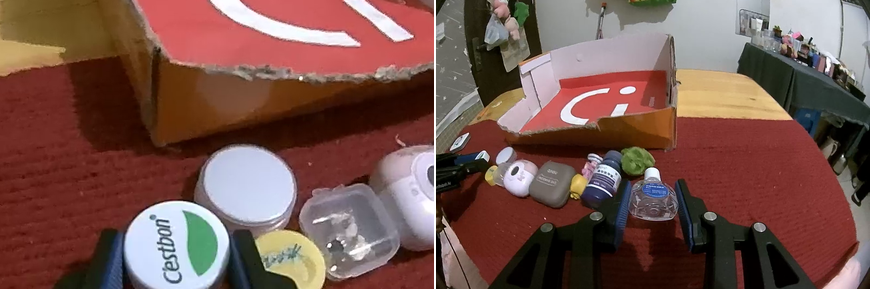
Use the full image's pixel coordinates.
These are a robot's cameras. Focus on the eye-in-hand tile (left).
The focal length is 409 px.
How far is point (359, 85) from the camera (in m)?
0.161
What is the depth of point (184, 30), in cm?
23.9
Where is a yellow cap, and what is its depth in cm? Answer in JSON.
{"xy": [292, 262], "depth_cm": 12.9}
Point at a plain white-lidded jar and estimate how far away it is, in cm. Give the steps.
Pixel: (247, 190)
Endpoints: (198, 175), (296, 202)
Size in the image = sqrt((296 - 198)^2 + (202 - 175)^2) = 102 px
Real size: about 3.9 cm
Distance = focal length * real size / size in the image = 409 * 3.9 / 102 = 15.6 cm
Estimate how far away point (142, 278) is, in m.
0.109
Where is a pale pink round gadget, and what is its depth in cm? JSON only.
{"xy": [426, 203], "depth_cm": 13.6}
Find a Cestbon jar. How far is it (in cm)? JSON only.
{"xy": [177, 262], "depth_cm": 11.2}
